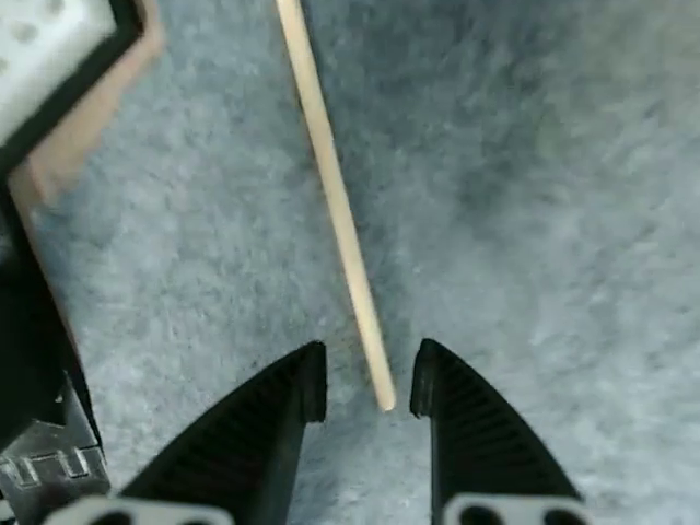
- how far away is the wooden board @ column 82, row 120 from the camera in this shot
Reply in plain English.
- The range from the camera to the wooden board @ column 82, row 120 is 13.8 cm.
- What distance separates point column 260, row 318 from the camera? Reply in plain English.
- Point column 260, row 318 is at a depth of 15.8 cm.
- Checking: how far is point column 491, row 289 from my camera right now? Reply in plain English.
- The estimated depth of point column 491, row 289 from the camera is 15.6 cm.
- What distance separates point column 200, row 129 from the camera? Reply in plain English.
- The distance from the camera to point column 200, row 129 is 14.1 cm.
